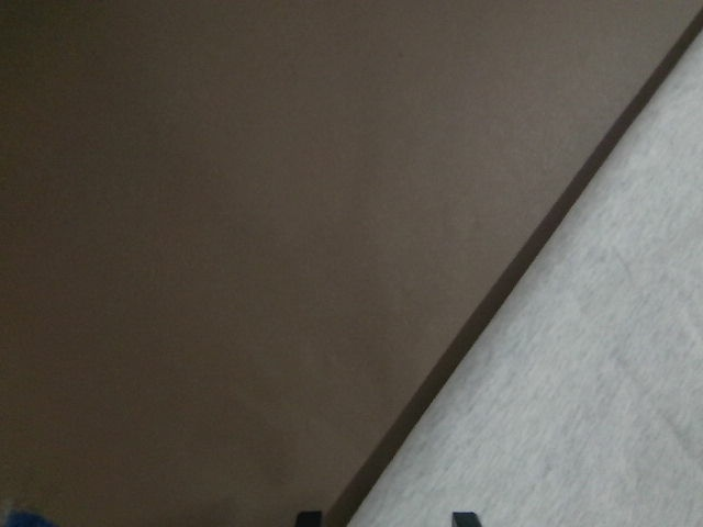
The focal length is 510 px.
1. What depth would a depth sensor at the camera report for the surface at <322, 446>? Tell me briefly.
Looks like 176 millimeters.
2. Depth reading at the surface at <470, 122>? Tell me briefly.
Close to 196 millimeters.
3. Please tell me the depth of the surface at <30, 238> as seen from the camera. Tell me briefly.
Close to 147 millimeters.
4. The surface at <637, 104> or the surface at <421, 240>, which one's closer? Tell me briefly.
the surface at <421, 240>
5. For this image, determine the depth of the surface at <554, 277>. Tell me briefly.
Roughly 206 millimeters from the viewpoint.
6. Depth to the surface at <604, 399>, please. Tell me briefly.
Roughly 217 millimeters from the viewpoint.
